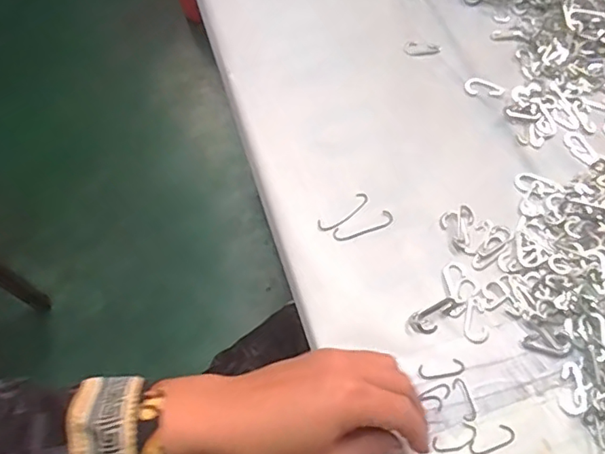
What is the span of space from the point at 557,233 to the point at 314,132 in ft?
0.784

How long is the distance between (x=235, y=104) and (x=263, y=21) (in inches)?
4.44

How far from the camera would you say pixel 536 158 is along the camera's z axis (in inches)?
18.71

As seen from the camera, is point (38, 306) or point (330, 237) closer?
point (330, 237)

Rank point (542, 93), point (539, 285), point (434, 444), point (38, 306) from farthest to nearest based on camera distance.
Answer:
point (38, 306) > point (542, 93) > point (539, 285) > point (434, 444)

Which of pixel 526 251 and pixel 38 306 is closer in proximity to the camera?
pixel 526 251

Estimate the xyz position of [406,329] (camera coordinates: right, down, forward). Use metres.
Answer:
(0.081, 0.080, 0.411)

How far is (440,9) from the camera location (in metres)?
0.587

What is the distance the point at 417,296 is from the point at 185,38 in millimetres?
1646

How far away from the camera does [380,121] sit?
0.523 metres

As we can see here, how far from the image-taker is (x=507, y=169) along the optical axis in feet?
1.560

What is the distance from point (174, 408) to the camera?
0.305 metres

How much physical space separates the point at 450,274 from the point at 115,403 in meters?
0.266

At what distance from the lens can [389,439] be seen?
12.77 inches

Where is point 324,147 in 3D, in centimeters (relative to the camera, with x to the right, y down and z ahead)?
(2.1, -7.6, 50.8)

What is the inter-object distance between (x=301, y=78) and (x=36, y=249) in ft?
3.709

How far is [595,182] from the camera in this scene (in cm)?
45.2

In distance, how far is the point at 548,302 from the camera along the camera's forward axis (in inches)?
16.11

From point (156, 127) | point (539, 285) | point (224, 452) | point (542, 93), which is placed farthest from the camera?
point (156, 127)

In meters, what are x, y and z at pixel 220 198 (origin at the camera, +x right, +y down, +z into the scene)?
(-0.218, -0.075, 1.434)

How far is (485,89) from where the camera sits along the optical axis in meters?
0.518

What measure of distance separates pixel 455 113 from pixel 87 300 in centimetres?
114.5

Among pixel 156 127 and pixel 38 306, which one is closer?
pixel 38 306
